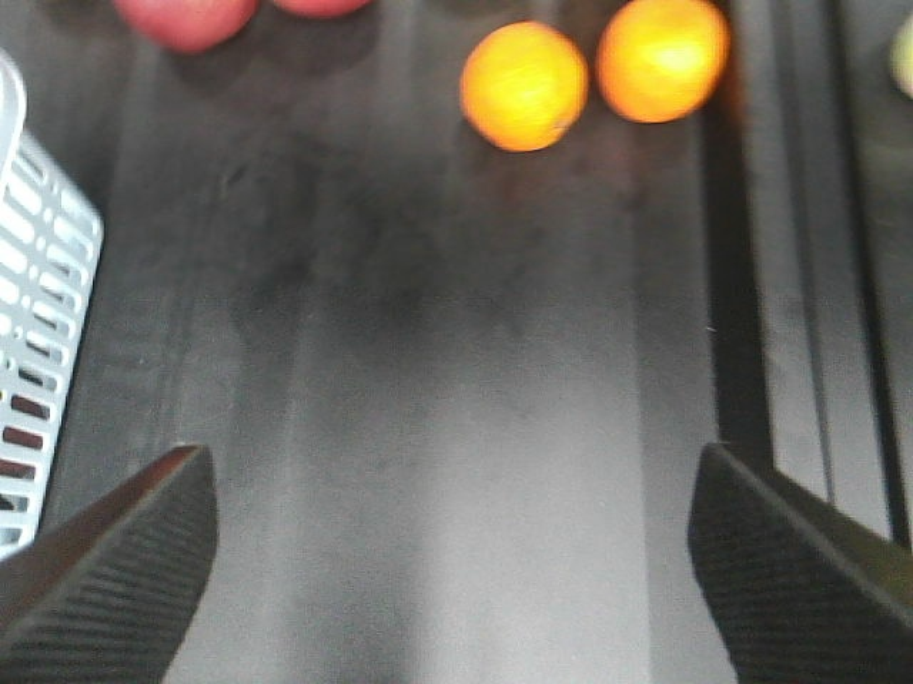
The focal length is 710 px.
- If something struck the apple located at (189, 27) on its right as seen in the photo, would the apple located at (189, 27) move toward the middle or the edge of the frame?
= the edge
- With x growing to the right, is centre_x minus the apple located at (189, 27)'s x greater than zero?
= yes
